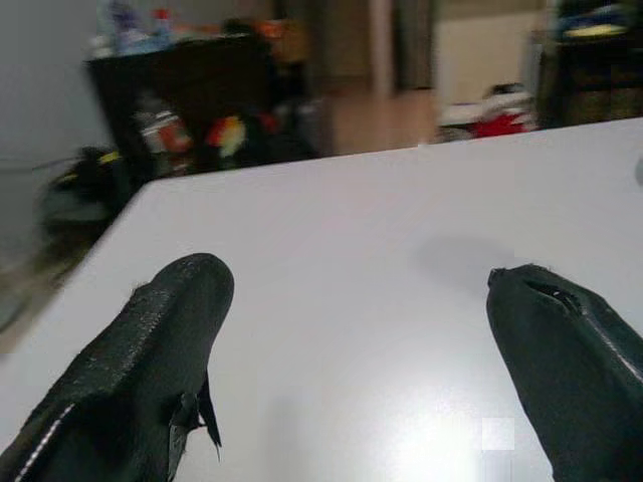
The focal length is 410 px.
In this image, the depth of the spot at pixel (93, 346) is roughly 2.6 in.
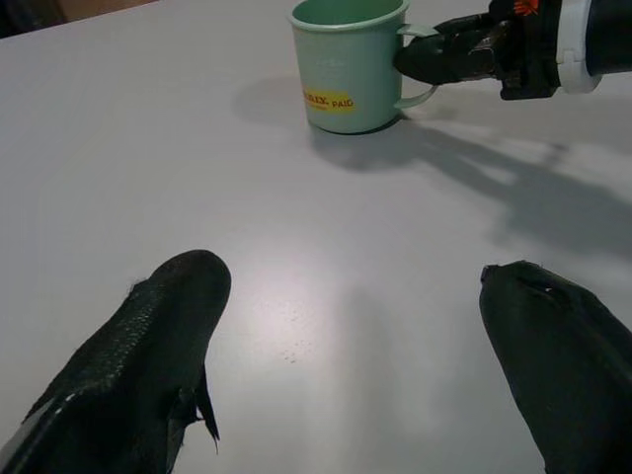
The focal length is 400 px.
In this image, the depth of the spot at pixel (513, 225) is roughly 9.4 in.
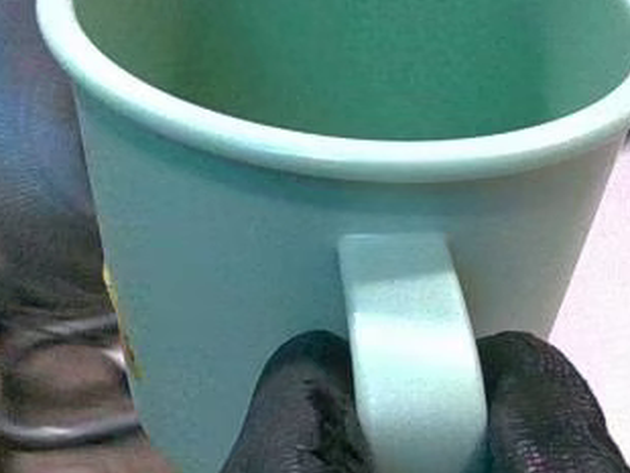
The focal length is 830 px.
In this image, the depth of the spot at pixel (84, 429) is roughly 29.7 in.
